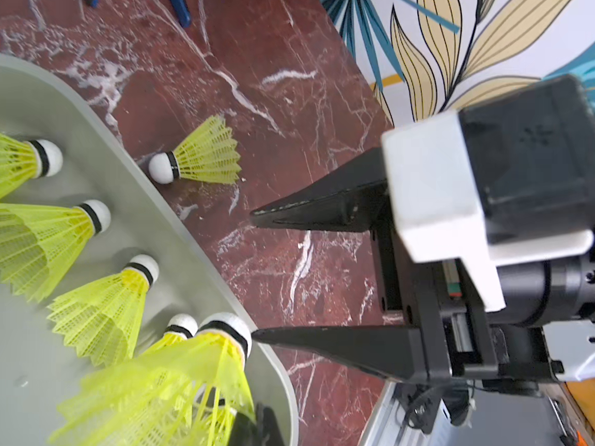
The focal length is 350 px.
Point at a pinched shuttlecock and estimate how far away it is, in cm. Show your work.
Location: (59, 227)
Edges: (42, 206), (46, 296)
Apparent size = √((46 − 42)² + (296 − 206)²) = 90 px
Real size ≈ 5.5 cm
Distance from the camera = focal length × real size ÷ apparent size = 350 × 5.5 ÷ 90 = 21.4 cm
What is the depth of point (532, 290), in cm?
15.8
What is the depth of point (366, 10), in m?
0.627
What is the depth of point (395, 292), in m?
0.196
